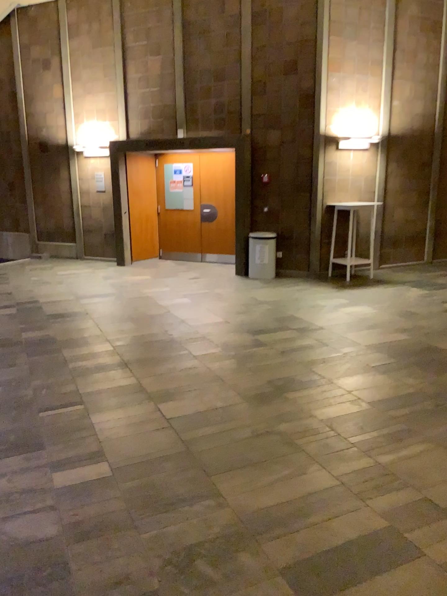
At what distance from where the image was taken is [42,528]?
2236 millimetres

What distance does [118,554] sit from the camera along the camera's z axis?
2076 mm

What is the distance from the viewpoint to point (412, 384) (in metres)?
3.79

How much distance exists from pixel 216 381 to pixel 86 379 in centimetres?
104

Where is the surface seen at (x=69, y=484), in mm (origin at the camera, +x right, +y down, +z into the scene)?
(-792, 1000, 2566)

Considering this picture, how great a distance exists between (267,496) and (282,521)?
197 millimetres

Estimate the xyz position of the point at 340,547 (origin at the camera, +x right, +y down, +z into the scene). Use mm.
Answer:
(500, 1090, 2109)

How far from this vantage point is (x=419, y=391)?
12.0 ft

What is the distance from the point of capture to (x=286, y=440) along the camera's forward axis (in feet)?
9.83

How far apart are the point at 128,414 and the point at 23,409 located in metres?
0.74

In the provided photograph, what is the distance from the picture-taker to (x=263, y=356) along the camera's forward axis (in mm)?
4422

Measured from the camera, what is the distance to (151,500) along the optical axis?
95.7 inches

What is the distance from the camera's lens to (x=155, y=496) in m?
2.47

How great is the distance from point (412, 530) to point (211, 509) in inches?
35.7

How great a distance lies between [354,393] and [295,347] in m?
1.06

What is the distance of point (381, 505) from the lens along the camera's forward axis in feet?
7.79

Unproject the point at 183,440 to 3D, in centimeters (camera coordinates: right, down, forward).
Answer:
(-23, 90, 301)
